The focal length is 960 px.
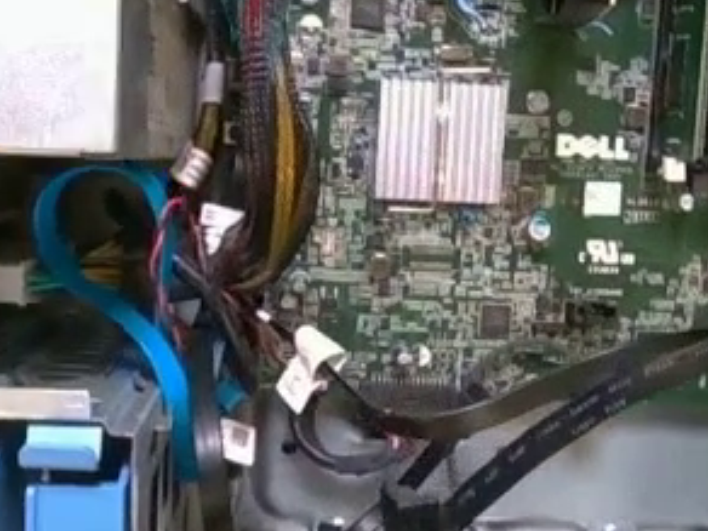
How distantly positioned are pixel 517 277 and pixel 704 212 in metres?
0.070

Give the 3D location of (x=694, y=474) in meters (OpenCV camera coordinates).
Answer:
(0.131, 0.080, 0.371)

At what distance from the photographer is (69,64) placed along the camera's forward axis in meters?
0.185

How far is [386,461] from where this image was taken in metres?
0.342

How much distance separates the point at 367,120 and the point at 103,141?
0.157 m

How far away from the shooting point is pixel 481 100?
0.326m

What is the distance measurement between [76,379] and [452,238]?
0.520 feet

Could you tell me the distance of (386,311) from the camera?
0.341 meters

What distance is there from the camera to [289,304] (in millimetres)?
329

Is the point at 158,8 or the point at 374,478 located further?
the point at 374,478

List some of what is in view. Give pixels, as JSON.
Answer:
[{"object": "flat black cable", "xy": [585, 406]}, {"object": "blue cable", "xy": [122, 313]}]

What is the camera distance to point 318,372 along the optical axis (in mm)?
263

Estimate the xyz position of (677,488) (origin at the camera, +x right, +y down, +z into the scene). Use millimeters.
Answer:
(125, 86, 371)

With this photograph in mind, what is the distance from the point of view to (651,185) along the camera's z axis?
1.123 feet

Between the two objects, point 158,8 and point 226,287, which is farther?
point 226,287

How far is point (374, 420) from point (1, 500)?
0.154 meters

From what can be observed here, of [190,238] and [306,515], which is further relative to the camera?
[306,515]

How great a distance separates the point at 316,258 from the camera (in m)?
0.337
